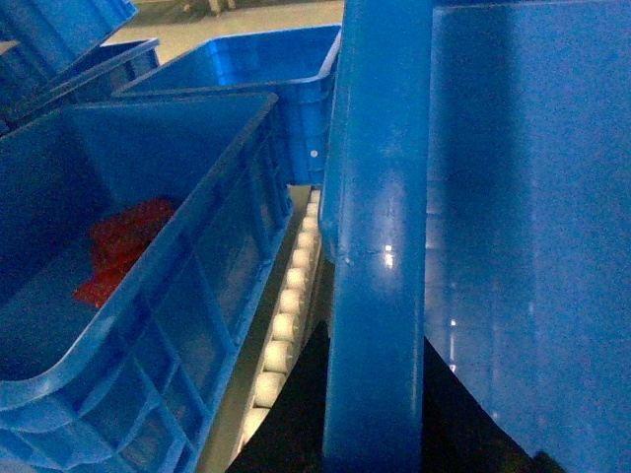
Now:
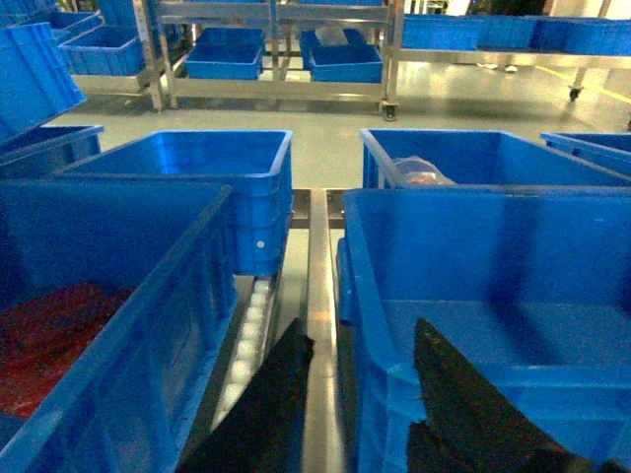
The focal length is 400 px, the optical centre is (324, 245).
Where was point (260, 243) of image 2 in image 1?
[314, 153]
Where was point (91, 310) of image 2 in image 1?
[160, 224]
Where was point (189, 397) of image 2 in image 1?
[248, 301]
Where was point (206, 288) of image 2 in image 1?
[256, 201]
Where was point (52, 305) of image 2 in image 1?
[129, 220]
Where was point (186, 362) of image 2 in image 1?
[242, 270]
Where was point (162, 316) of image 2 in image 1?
[209, 230]
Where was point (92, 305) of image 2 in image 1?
[161, 219]
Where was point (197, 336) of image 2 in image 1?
[251, 246]
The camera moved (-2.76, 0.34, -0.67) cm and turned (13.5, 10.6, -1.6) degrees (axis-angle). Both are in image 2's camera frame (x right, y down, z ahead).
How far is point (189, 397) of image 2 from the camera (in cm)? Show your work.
Same point in image 1: (248, 301)
Lens distortion: small
Without the rotation = (248, 301) rotated by (-13.5, -10.6, 1.6) degrees = (156, 405)
Parallax in x = 156 - 189 = -33 px
Pixels from centre = 156 - 324 = -168 px
Depth = (focal length * move right - pixels from centre * move ahead) / parallax = (400 * (-2.76) - (-168) * (-0.67)) / (-33) = (-1104 - 112.56) / (-33) = -1216.56 / (-33) = 36.9 cm
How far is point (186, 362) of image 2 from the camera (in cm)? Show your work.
Same point in image 1: (242, 270)
Lens distortion: small
Without the rotation = (242, 270) rotated by (-13.5, -10.6, 1.6) degrees = (153, 369)
Parallax in x = 153 - 186 = -33 px
Pixels from centre = 153 - 324 = -171 px
Depth = (focal length * move right - pixels from centre * move ahead) / parallax = (400 * (-2.76) - (-171) * (-0.67)) / (-33) = (-1104 - 114.57) / (-33) = -1218.57 / (-33) = 36.9 cm
